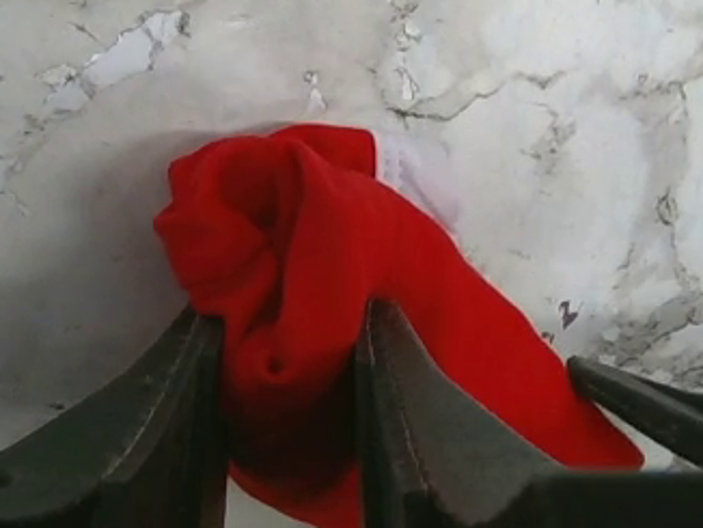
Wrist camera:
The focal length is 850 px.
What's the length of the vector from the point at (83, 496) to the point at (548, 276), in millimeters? Roughly 184 millimeters
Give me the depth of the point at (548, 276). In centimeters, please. Roughly 23.2 centimeters
